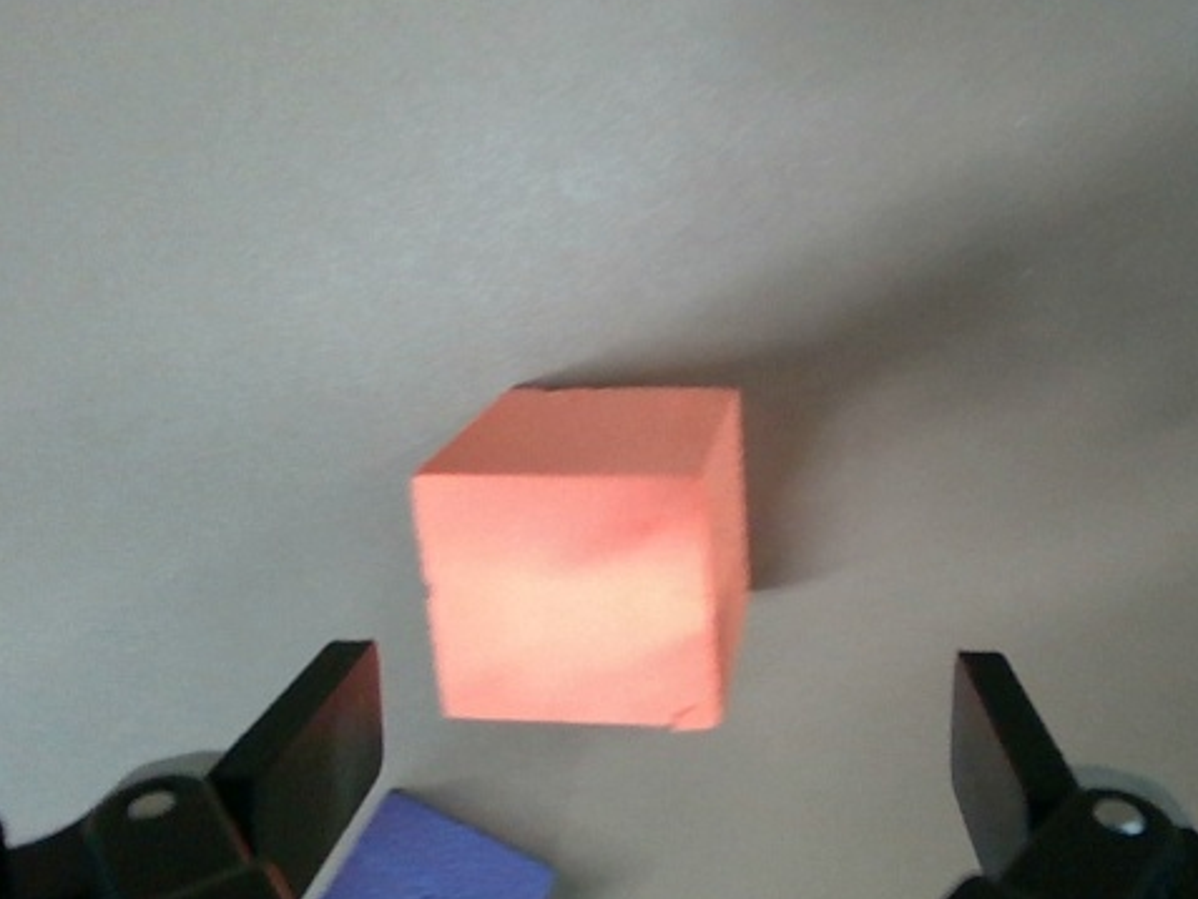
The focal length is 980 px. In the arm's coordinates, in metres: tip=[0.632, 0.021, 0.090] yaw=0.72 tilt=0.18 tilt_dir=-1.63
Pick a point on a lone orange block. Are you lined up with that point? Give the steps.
Lone orange block: pixel (583, 556)
Where the gripper would land: (702, 592)
Error right in the picture ≈ -0.025 m
Error up in the picture ≈ 0.008 m
Picture right, in the arm's axes = (cos(yaw), sin(yaw)) = (cos(0.72), sin(0.72)) = (0.752, 0.659)
Picture up, in the arm's axes = (-sin(yaw), cos(yaw)) = (-0.659, 0.752)
Move = error right · picture right + error up · picture up = -0.025 · (0.752, 0.659) + 0.008 · (-0.659, 0.752) = (-0.024, -0.010) m
Target = tip + move = (0.632, 0.021) + (-0.024, -0.010) = (0.608, 0.011) m
Length of the move = √((-0.024)² + (-0.010)²) = 0.026 m
Lined up (within 0.02 m)? 0.026 ≥ 0.02, so no
